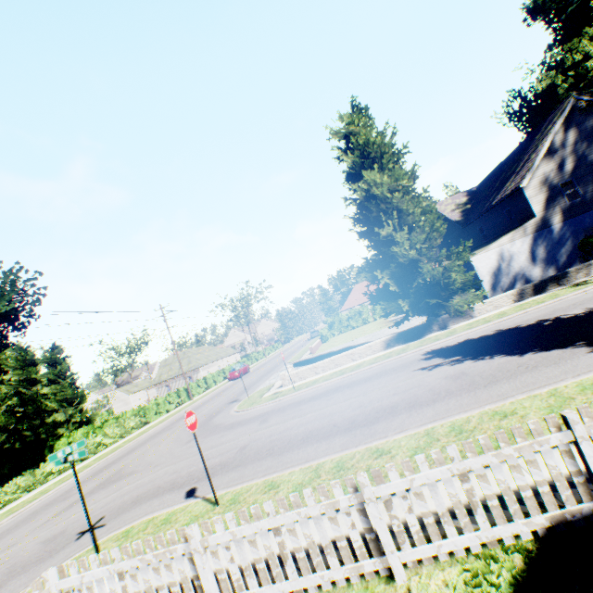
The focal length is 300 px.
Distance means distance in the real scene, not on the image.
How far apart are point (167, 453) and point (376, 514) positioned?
45.4 ft

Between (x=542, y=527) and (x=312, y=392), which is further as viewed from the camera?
(x=312, y=392)

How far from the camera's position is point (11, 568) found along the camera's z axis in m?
8.30

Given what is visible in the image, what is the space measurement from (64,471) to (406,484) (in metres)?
25.5

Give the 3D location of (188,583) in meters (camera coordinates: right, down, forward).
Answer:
(-1.51, 4.00, 4.14)

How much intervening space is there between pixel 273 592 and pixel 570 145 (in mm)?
28953

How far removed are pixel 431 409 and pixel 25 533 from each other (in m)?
15.0

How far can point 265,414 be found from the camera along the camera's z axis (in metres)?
14.6

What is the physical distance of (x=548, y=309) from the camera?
13.4 m

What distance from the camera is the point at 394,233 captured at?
18000mm

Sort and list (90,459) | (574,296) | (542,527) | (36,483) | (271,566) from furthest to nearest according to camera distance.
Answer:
(90,459), (36,483), (574,296), (271,566), (542,527)

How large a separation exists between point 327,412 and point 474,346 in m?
6.62

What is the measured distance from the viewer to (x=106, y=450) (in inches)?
872

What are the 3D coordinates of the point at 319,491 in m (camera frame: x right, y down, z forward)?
(0.30, 2.56, 3.89)

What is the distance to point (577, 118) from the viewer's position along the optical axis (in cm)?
2034

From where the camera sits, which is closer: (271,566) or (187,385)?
(271,566)

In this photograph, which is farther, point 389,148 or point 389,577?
point 389,148

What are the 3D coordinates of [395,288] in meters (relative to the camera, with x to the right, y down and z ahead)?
(6.57, -0.52, 19.75)

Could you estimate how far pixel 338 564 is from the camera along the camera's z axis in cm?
381

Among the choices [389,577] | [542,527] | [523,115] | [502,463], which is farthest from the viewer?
[523,115]

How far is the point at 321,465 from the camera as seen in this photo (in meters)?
7.05

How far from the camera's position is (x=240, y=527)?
158 inches

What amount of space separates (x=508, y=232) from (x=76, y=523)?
1168 inches
